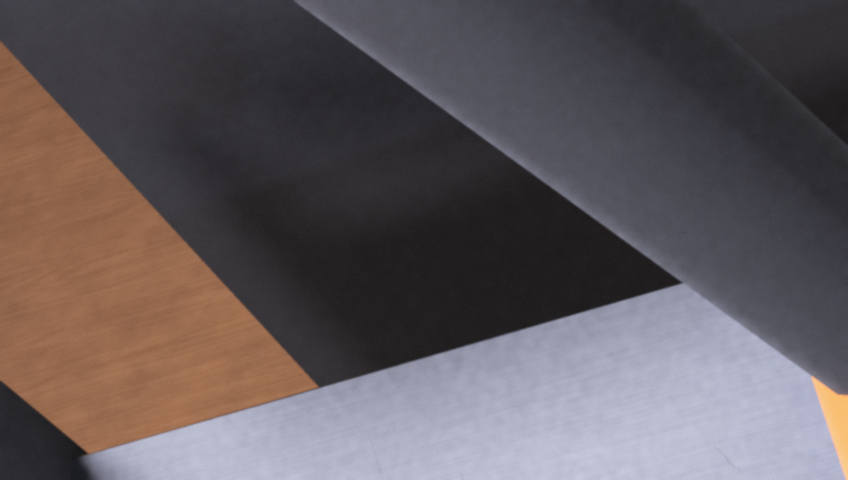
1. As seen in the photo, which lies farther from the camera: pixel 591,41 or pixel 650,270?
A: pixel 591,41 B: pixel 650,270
B
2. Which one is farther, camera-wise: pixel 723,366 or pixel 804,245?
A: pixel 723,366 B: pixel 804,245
A
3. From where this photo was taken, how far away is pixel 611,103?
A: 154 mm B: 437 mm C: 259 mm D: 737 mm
B
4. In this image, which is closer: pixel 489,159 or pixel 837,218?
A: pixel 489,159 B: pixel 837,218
B
